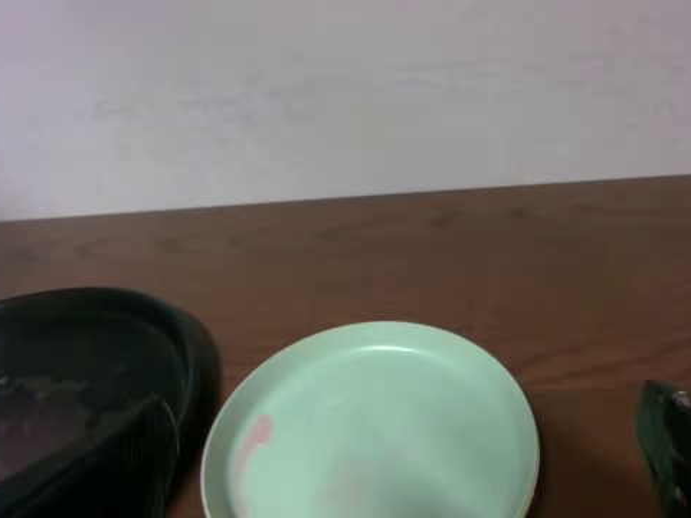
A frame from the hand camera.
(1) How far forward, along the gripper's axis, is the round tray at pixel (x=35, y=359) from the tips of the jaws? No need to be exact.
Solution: 24 cm.
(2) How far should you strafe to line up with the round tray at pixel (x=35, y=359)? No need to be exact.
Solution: Left 30 cm.
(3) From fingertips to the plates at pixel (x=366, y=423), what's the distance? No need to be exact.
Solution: 22 cm.
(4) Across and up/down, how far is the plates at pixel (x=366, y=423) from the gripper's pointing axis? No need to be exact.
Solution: Left 2 cm; down 15 cm.
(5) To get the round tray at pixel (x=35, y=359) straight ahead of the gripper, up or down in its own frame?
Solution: Down.
